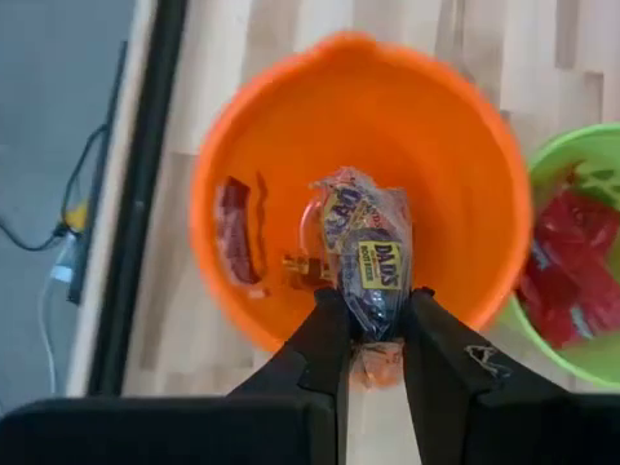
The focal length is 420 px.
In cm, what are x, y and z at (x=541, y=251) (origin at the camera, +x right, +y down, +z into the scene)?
(16.8, 1.4, 29.1)

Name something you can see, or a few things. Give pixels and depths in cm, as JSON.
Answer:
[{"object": "dark wrapped candy", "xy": [366, 252], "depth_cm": 10.5}]

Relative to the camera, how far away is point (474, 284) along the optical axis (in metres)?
0.211

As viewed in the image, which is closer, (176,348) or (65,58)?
(176,348)

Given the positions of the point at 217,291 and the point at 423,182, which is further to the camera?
the point at 423,182

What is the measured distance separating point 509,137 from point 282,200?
0.158 m

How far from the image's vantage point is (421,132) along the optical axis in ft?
0.831

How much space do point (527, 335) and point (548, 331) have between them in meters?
0.080

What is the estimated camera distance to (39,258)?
1221mm

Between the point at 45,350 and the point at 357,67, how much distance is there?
4.257 ft

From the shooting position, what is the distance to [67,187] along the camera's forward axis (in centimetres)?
124.0

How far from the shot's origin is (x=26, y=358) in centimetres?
119.3

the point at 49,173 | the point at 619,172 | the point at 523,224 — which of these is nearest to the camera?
the point at 523,224

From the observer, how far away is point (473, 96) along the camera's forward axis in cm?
20.6

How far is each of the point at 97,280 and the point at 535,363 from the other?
0.346 meters

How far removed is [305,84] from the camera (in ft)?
0.740

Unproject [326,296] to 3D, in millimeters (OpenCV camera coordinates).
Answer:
(4, 16, 103)

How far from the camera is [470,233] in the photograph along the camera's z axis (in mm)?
241
